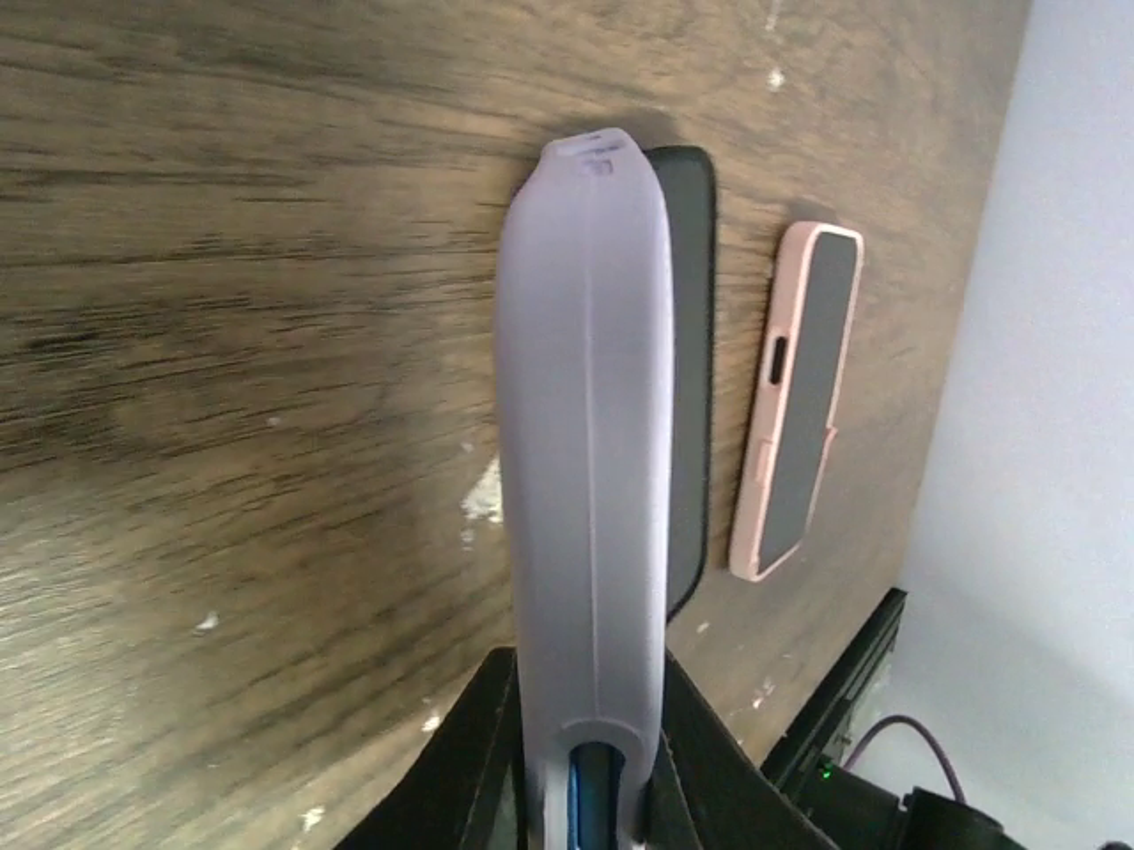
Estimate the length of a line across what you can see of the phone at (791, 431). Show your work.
Actual size ~ 15.1 cm
Endpoints: (768, 574), (825, 224)
Size in pixels = sqrt((825 - 768)**2 + (574 - 224)**2) = 355 px
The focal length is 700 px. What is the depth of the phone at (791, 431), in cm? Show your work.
Depth = focal length * actual size / size in pixels = 700 * 15.1 / 355 = 29.8 cm
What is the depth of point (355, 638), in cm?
14.2
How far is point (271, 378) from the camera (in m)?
0.115
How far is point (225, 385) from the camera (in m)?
0.109
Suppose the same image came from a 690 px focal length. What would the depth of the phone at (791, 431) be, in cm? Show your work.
Depth = focal length * actual size / size in pixels = 690 * 15.1 / 355 = 29.3 cm
